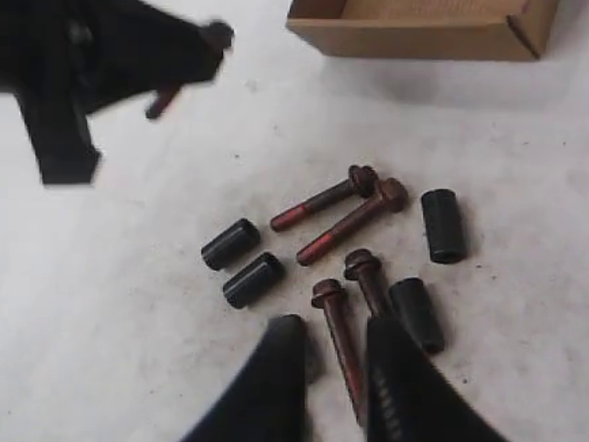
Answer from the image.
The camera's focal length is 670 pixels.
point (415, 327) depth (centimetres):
31.1
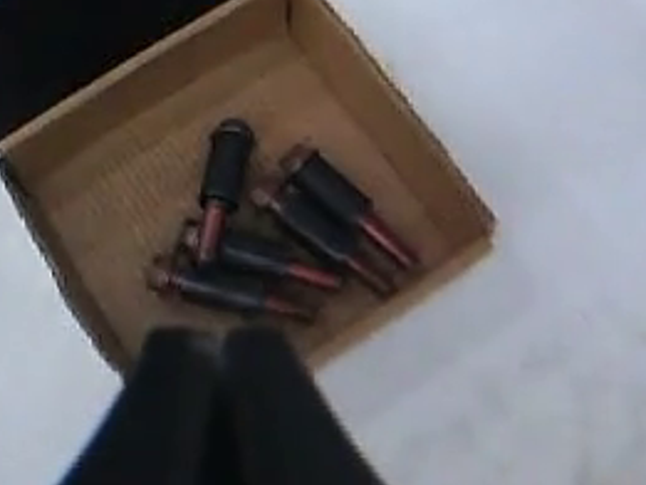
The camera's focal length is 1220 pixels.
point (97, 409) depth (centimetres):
50.7
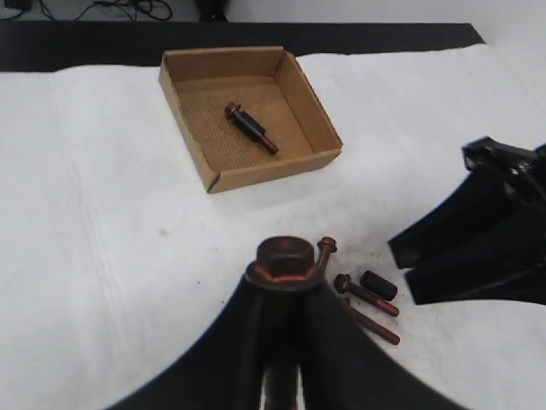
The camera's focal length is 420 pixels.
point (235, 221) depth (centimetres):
41.3
